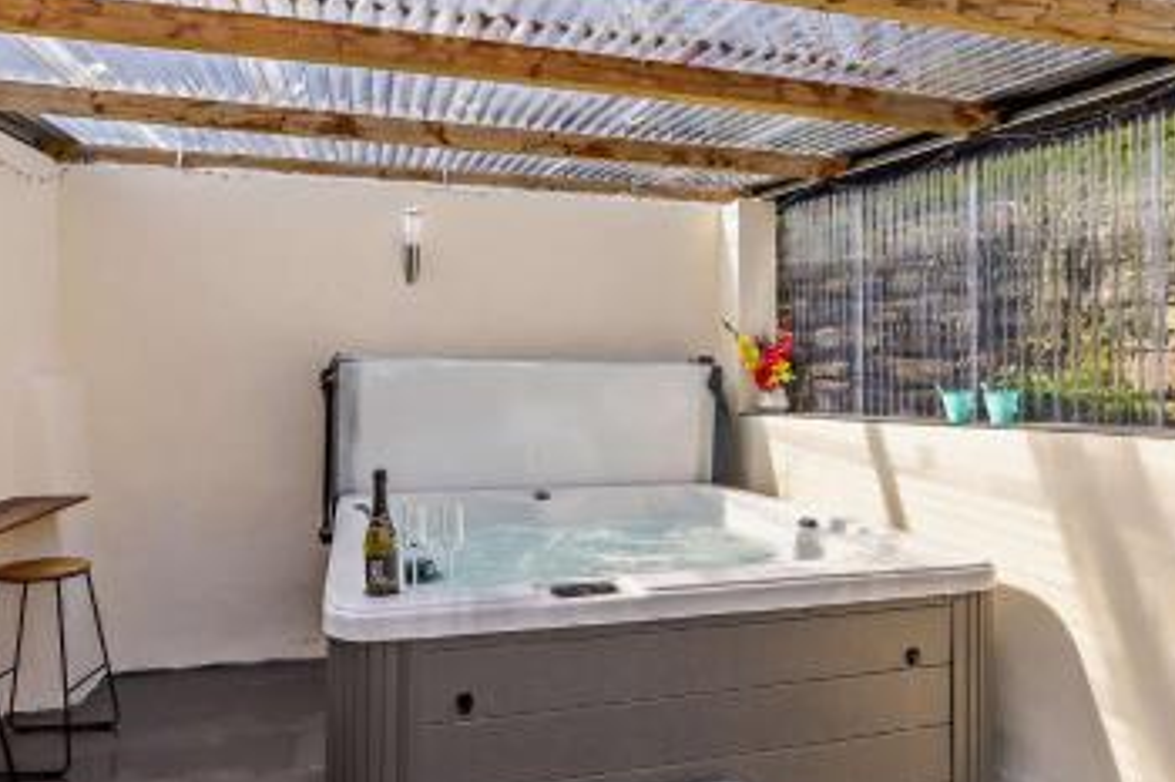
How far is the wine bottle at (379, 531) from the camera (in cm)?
223.4
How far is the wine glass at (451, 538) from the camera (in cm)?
363.2
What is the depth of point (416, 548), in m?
3.537
